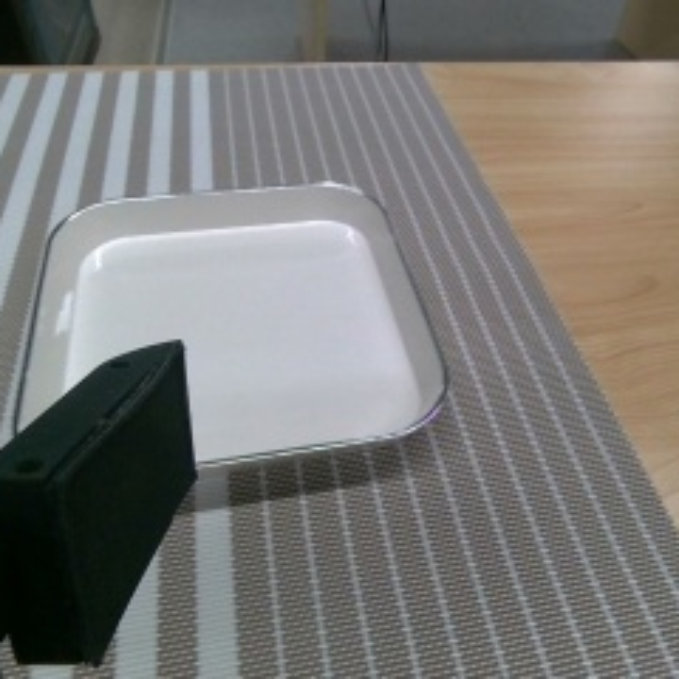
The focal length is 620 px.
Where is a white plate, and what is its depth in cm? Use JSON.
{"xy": [261, 275], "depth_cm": 28.3}
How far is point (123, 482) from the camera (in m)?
0.070
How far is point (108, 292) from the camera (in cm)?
26.7
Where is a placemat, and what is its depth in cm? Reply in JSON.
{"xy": [465, 550], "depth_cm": 20.3}
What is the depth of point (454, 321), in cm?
27.4
